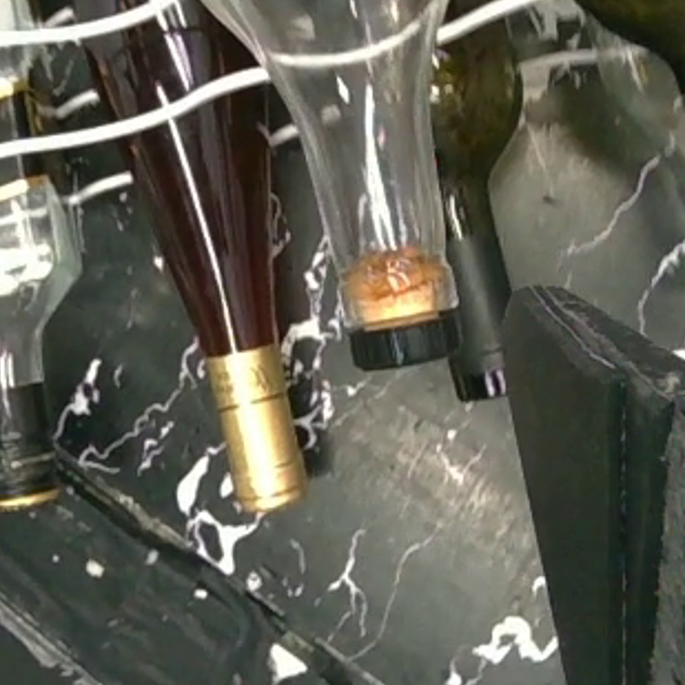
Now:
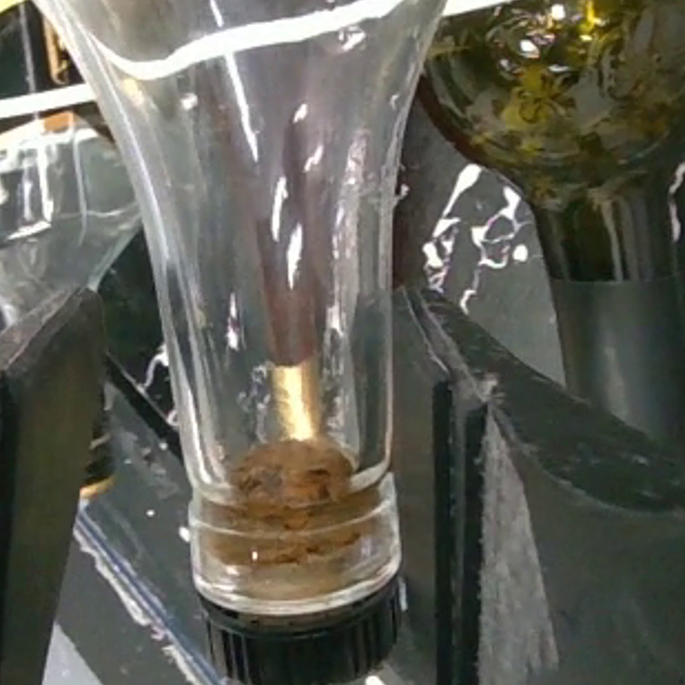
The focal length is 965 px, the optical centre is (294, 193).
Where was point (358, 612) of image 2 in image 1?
[429, 317]
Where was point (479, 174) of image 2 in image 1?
hidden
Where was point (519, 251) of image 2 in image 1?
hidden
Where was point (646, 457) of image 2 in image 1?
on the gripper
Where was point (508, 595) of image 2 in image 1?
on the gripper
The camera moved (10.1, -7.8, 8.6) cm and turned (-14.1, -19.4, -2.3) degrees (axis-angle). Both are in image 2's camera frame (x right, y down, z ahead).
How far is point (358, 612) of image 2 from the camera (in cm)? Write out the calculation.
Match in image 1: (429, 317)
Lens distortion: small
Without the rotation = (429, 317) rotated by (14.1, 19.4, 2.3) degrees = (793, 90)
Parallax in y = 90 - 612 = -522 px
Pixels from centre = 90 - 193 = -103 px
Depth = (focal length · move down - pixels from centre · move ahead) / parallax = (965 · (-7.8) - (-103) · 8.6) / (-522) = (-7527 - (-885.8)) / (-522) = -6641.2 / (-522) = 12.7 cm
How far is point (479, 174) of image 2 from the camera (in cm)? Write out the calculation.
Match in image 1: hidden, so can't triangulate
Estimated depth ≈ 28.3 cm
